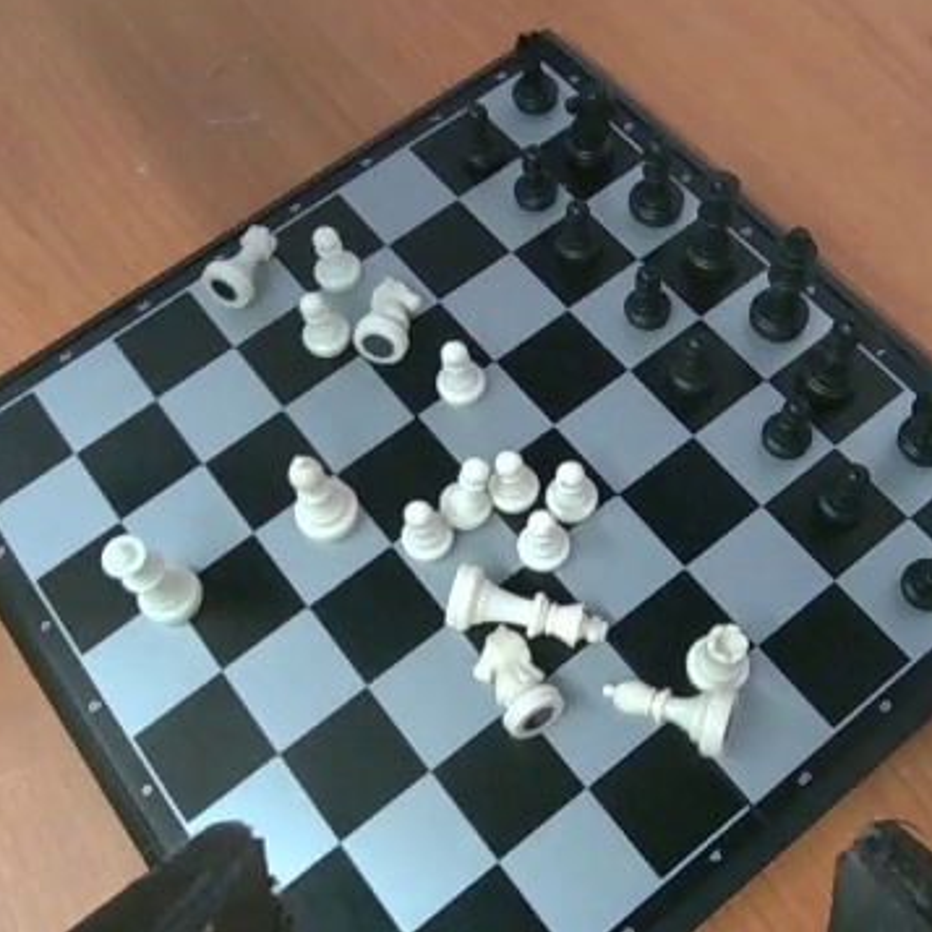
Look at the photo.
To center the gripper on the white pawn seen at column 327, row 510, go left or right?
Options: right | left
left

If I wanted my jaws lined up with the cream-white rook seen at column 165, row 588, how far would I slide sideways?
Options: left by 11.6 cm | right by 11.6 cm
left by 11.6 cm

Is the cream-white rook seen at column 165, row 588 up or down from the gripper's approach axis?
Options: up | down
down

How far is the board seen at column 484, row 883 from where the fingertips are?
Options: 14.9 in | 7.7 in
7.7 in

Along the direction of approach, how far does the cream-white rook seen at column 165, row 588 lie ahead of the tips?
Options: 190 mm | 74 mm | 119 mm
190 mm

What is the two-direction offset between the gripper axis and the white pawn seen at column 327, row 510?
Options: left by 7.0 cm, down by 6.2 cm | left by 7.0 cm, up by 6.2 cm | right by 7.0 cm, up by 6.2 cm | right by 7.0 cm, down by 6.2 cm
left by 7.0 cm, down by 6.2 cm

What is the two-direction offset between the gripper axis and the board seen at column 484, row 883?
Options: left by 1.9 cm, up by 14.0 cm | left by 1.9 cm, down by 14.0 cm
left by 1.9 cm, down by 14.0 cm

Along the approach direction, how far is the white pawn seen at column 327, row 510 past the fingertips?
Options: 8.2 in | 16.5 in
8.2 in

